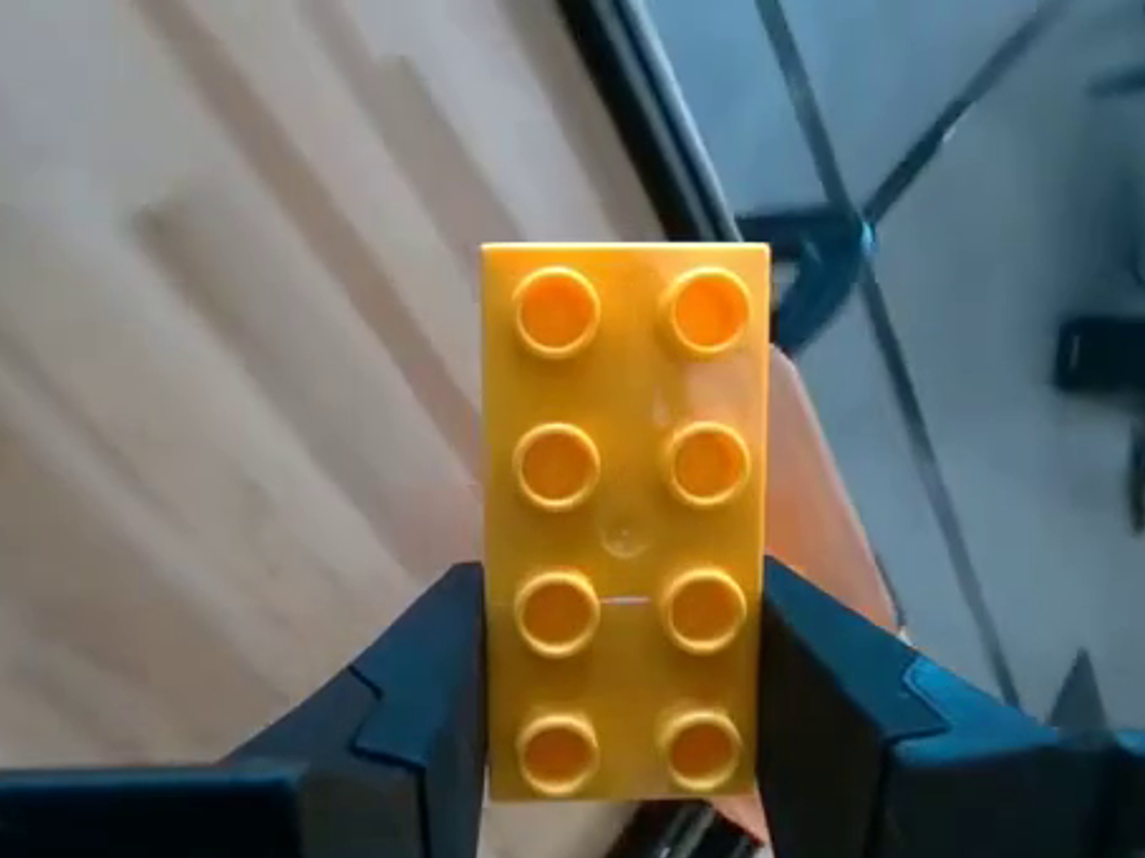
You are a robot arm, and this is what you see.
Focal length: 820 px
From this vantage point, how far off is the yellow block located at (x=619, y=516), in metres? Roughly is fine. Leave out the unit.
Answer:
0.09
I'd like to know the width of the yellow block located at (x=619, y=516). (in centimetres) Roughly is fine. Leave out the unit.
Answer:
3
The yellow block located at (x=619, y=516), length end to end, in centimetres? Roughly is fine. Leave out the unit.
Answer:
6
